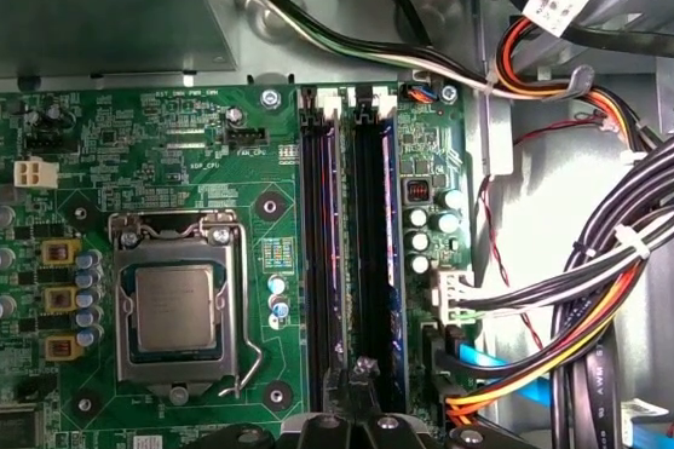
If I flick the square silver processor socket sideways toward whichever left-or-right border of the image is farthest, does it go left or right?
=> right
If a crop mistakenly cut the square silver processor socket out of the photo, which half was kept, right or left?
=> right
